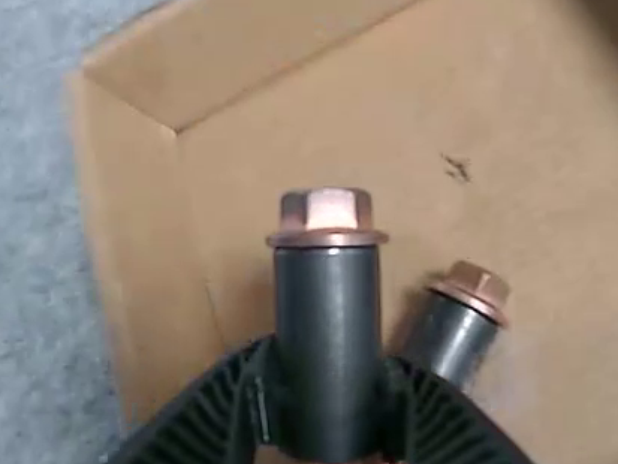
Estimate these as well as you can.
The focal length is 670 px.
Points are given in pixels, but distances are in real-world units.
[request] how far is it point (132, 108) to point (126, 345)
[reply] 3.1 in
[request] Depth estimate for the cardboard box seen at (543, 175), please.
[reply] 6.4 in
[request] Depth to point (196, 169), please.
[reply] 8.1 in
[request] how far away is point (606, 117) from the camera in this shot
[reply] 6.4 in
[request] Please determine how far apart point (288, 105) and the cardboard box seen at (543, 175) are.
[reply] 3.1 in
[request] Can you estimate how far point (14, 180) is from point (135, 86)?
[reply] 2.9 in
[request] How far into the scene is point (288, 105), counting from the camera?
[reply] 7.9 in
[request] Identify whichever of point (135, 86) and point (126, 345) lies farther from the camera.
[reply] point (135, 86)
